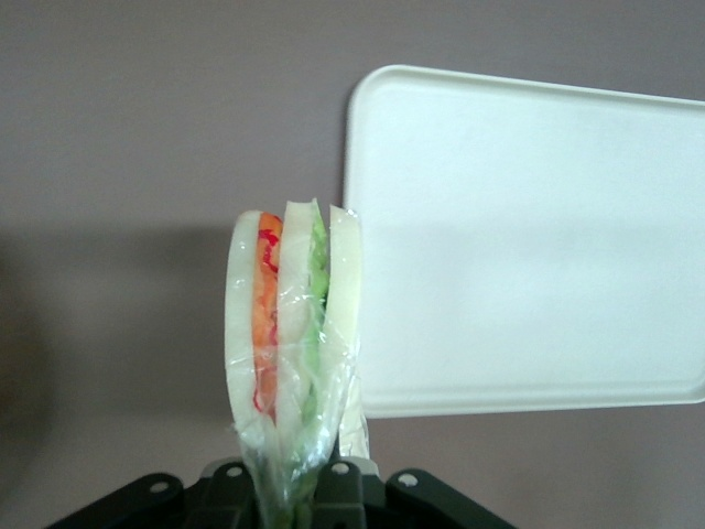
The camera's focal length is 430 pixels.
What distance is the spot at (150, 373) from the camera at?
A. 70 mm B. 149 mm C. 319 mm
C
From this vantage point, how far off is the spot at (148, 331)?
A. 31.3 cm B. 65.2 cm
A
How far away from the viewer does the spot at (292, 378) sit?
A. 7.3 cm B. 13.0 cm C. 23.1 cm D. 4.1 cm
B
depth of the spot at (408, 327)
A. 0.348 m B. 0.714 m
A
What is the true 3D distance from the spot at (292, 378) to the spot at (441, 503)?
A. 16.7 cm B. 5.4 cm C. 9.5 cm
B
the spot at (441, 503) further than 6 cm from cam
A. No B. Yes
B
